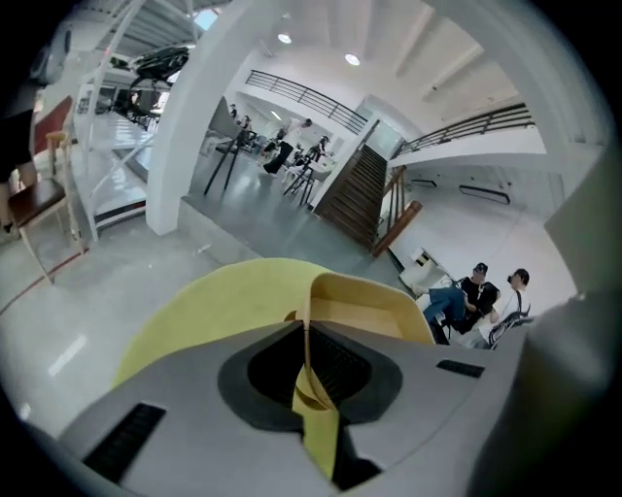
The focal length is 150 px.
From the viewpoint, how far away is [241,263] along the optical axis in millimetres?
235

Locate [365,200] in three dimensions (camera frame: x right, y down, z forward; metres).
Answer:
(1.376, -1.167, 3.272)

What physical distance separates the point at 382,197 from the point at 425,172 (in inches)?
62.01

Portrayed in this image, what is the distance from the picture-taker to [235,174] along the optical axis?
1890 millimetres

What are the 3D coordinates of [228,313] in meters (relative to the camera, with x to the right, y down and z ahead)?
(-0.100, 0.081, 0.164)

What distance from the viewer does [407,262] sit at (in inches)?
132.69

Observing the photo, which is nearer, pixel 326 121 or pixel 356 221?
pixel 356 221

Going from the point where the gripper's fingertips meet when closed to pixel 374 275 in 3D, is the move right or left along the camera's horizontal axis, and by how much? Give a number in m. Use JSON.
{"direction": "right", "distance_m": 0.922}

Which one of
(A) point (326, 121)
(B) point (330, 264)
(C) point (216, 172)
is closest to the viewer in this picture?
(C) point (216, 172)

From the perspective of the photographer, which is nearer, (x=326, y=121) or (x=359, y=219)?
(x=359, y=219)

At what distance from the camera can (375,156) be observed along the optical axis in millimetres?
4649

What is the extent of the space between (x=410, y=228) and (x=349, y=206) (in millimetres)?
2362

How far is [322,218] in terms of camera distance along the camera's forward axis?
100.38 inches

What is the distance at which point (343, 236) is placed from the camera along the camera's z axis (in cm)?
247.0

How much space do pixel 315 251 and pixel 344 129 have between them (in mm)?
5763

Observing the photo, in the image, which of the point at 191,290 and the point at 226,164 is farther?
the point at 226,164

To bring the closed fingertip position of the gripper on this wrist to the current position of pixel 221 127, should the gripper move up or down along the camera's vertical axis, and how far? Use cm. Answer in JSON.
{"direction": "up", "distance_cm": 93.2}

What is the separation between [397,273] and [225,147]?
3.485 metres

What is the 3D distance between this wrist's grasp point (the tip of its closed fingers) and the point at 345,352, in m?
0.043

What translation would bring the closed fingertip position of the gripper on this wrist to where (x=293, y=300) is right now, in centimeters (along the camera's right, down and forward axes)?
(-3.4, 3.4, 13.0)

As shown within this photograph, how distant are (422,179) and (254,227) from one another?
16.756 feet

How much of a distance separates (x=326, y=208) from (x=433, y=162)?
2556 mm

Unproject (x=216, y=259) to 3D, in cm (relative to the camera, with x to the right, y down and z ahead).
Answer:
(-70.4, 8.1, 101.3)

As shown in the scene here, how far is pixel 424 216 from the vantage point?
345.5cm

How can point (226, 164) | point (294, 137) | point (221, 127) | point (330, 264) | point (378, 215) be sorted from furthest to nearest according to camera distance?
point (378, 215) → point (294, 137) → point (226, 164) → point (330, 264) → point (221, 127)

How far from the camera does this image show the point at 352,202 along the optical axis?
3.057 m

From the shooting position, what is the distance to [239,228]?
1011mm
